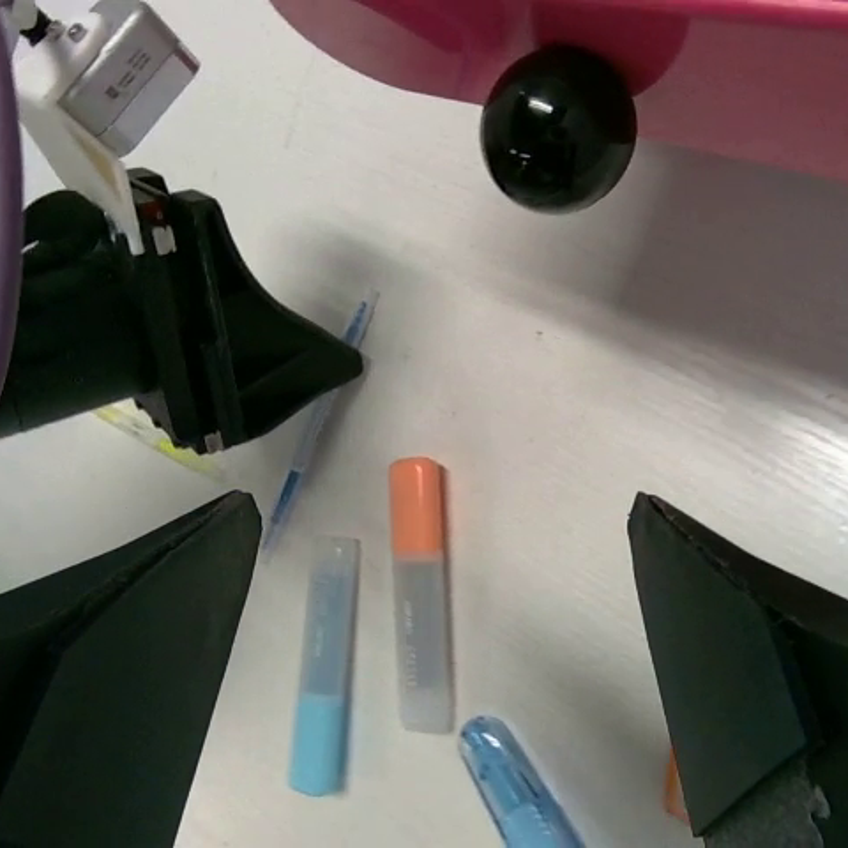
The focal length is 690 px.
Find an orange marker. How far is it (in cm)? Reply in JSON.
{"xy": [414, 477], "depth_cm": 30.8}
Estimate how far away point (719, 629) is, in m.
0.10
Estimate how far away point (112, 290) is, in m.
0.24
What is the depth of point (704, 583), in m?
0.11
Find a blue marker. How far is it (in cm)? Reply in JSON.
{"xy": [529, 817], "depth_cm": 26.8}
